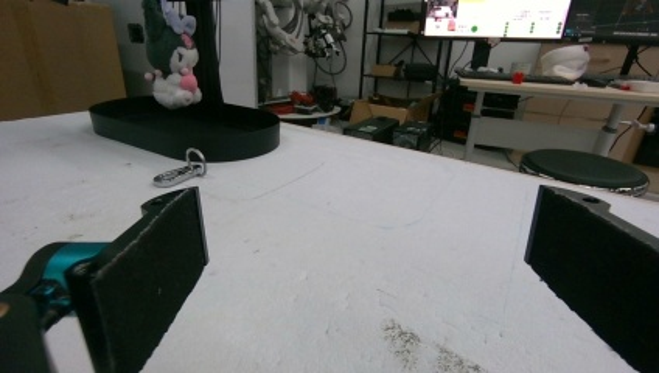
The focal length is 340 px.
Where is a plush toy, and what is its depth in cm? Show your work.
Position in the image: (173, 55)
Edge pixels: (146, 55), (196, 51)
Apparent span = √((196 − 146)² + (55 − 51)²) = 50 px
Actual span ≈ 6.7 cm
Depth = focal length × actual span / apparent span = 340 × 6.7 / 50 = 45.6 cm
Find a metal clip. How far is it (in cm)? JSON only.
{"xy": [174, 176], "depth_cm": 32.1}
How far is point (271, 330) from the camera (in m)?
0.165
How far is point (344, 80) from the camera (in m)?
3.347
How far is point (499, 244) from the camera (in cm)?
24.1
